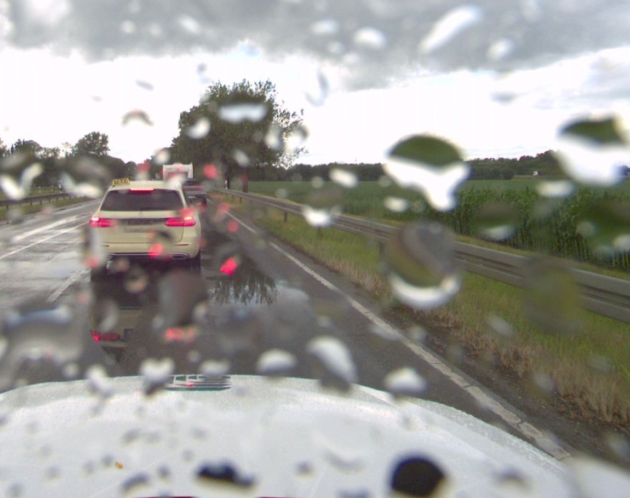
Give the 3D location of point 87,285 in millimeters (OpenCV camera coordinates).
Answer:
(-3251, 559, 7216)

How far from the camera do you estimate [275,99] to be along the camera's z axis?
50649 millimetres

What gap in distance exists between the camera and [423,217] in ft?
82.3

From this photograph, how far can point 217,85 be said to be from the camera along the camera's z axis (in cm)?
4995

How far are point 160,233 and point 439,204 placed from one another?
18468 mm

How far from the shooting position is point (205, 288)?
7.81 m

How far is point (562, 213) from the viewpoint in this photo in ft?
57.4

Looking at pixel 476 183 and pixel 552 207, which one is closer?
pixel 552 207

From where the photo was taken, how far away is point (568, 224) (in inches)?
685

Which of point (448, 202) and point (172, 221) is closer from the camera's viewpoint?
point (172, 221)

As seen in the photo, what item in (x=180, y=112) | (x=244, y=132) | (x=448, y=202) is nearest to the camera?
(x=448, y=202)

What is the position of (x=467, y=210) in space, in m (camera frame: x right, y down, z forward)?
(5.43, -1.56, 22.28)

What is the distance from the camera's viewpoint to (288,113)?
50.4 metres

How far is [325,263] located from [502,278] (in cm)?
380

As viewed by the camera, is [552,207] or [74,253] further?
[552,207]

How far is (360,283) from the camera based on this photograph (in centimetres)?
783

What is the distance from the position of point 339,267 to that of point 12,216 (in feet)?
58.3

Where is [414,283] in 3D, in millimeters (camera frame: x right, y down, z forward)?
(1166, 408, 7488)

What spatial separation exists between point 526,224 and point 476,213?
3182 mm

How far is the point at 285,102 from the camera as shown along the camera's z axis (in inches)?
1997

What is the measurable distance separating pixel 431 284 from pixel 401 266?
1269mm

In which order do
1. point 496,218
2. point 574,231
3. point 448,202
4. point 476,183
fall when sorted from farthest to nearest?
point 476,183 → point 448,202 → point 496,218 → point 574,231

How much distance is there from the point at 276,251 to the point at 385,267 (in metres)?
3.19
